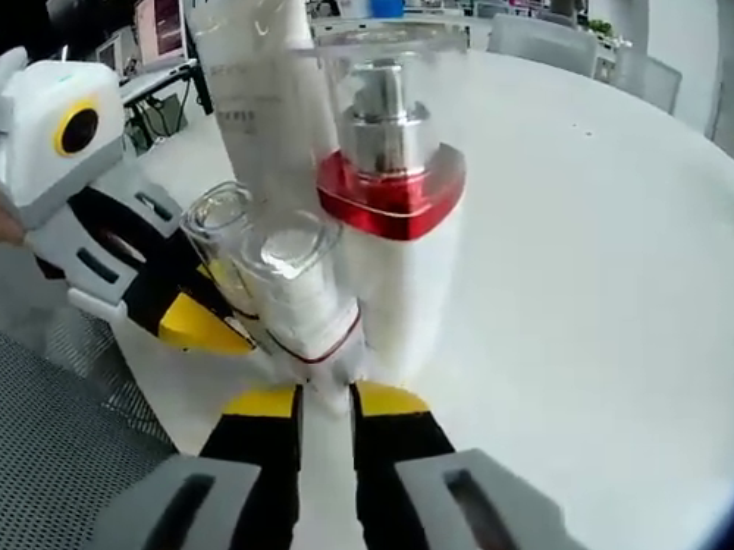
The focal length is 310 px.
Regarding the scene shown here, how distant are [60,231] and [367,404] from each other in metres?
0.155

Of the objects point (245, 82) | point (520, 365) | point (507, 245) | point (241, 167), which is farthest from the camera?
point (507, 245)

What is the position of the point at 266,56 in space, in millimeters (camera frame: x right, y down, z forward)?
(-27, -61, 67)

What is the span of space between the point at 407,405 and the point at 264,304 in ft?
0.187

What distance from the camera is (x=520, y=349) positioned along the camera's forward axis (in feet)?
0.565

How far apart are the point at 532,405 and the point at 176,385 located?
221 millimetres

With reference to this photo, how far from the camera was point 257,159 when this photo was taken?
97 millimetres

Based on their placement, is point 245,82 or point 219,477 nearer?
point 219,477

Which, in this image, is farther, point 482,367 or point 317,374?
point 482,367

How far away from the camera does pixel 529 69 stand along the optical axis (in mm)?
617

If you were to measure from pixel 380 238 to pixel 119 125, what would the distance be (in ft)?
0.467

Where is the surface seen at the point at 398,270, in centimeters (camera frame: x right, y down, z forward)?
(0.9, -0.1, 8.6)

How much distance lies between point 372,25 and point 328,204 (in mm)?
2852

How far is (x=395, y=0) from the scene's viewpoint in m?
1.948

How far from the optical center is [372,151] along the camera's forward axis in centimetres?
6.9

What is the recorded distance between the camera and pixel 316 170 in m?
0.086

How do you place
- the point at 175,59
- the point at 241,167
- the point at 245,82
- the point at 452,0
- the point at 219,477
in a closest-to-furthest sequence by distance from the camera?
the point at 219,477
the point at 245,82
the point at 241,167
the point at 175,59
the point at 452,0

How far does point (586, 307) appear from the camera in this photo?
0.600 ft

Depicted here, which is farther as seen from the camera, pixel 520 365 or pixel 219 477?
pixel 520 365

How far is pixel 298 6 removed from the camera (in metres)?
0.054

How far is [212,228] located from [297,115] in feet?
0.141

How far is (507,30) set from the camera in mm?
776

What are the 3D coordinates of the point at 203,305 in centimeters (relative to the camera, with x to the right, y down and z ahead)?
(-7.7, 1.6, 13.2)
